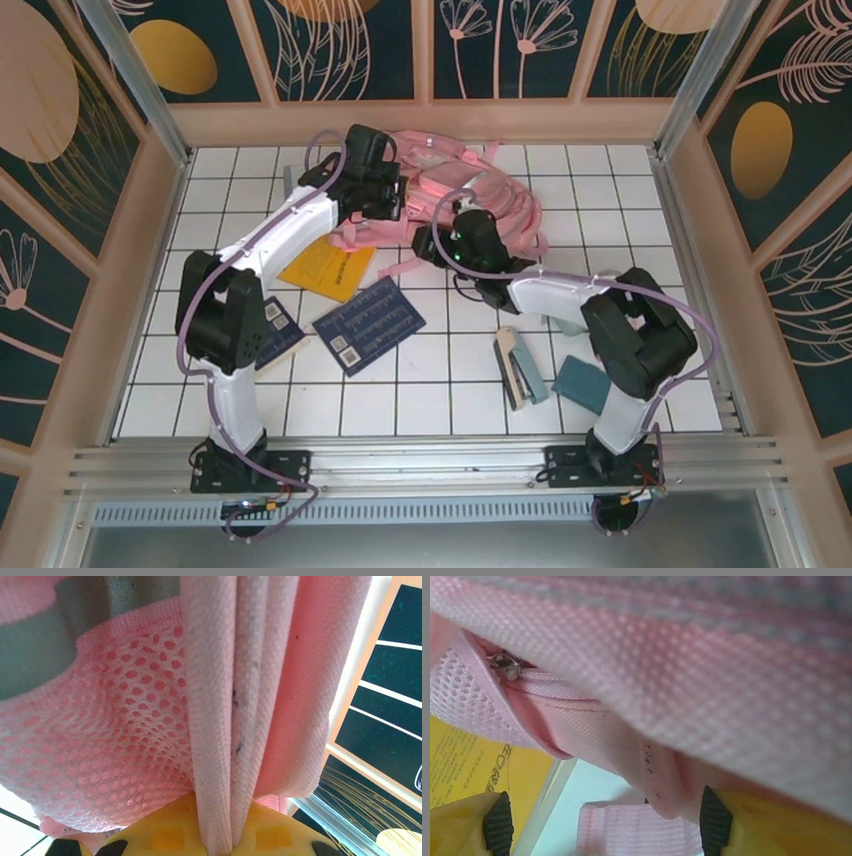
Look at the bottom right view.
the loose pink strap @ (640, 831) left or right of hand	right
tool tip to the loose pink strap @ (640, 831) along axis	2.8 inches
